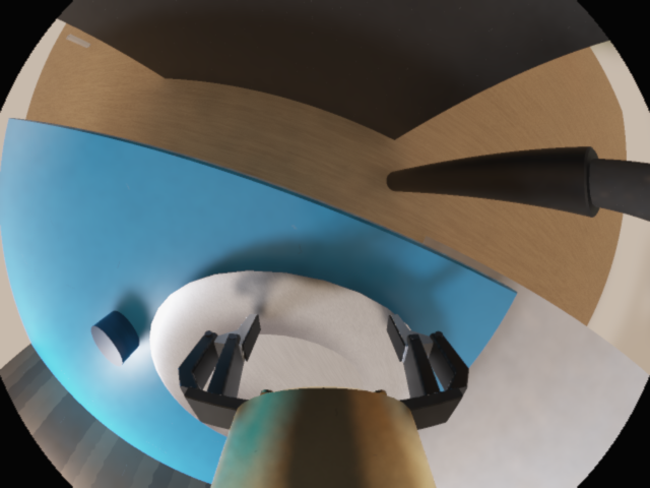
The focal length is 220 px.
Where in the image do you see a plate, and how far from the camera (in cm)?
(290, 338), 14.6 cm

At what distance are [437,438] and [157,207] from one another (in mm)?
780

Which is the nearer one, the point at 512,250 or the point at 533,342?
the point at 533,342

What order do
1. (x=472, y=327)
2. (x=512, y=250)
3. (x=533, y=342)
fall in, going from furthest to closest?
(x=512, y=250)
(x=533, y=342)
(x=472, y=327)

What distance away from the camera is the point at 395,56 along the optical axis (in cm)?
31.7

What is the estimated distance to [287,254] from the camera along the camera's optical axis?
0.14 meters

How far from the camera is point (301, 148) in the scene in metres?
0.84

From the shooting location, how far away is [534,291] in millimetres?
1087

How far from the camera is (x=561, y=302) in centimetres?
116.3

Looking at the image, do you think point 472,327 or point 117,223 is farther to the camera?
point 472,327

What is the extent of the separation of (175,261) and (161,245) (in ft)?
0.05

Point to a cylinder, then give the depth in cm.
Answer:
[115,338], 12.1 cm

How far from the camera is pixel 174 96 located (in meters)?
0.73

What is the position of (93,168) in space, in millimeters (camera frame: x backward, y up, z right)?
(-109, 70, -213)

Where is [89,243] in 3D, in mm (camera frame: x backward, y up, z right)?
(-126, 1, -235)

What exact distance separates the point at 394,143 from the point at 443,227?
0.46 meters

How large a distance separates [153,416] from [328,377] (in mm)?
334

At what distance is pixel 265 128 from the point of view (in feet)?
2.67

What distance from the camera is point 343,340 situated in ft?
0.46
